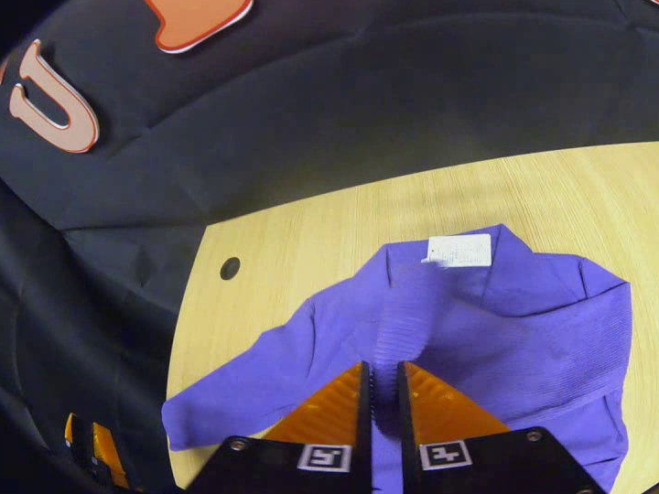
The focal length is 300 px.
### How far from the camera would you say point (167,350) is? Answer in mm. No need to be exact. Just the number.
857

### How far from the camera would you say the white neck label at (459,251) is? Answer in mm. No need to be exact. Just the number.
360

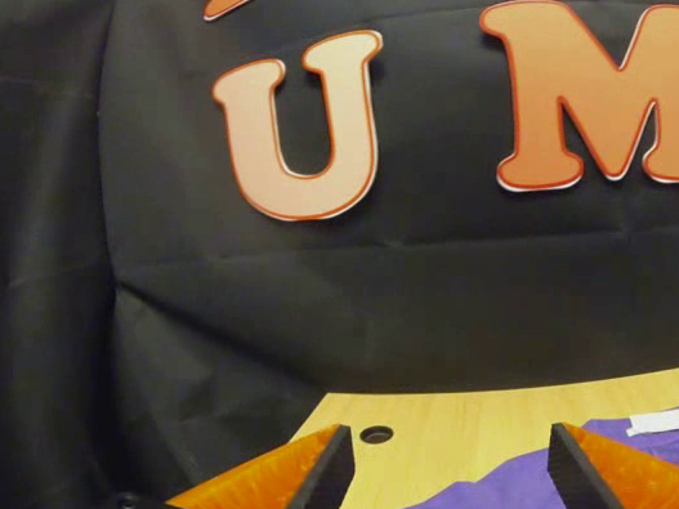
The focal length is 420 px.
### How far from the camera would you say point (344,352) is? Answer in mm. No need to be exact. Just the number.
771

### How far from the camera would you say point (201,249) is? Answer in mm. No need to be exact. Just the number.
781

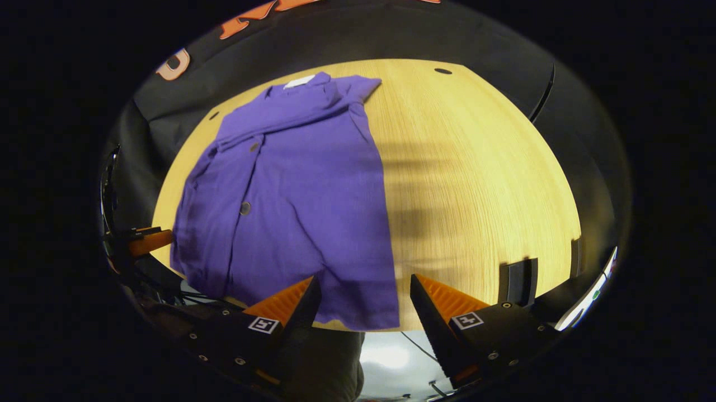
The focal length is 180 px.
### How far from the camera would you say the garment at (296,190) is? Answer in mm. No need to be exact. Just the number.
213

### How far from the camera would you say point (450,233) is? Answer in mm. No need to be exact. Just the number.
173

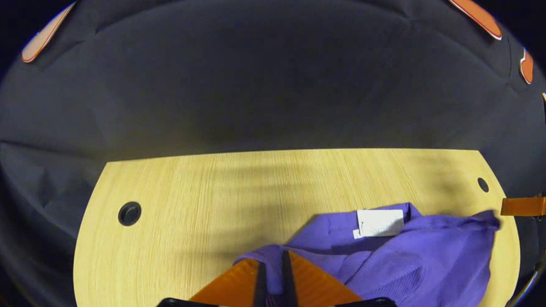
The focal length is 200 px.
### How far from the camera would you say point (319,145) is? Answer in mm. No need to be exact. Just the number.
382

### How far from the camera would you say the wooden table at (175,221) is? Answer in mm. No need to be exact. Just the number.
289

